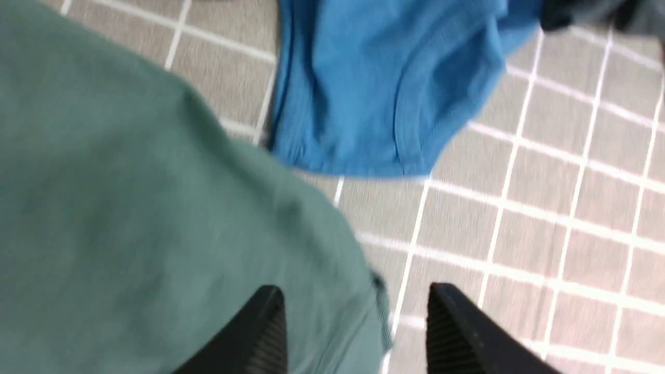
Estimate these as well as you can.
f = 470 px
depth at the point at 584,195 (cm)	27.8
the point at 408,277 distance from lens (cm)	25.1
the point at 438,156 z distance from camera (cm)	24.9
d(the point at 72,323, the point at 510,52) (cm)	25.9
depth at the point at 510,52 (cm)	26.3
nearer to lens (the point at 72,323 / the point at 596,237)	point at 72,323
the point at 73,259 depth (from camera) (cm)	20.9
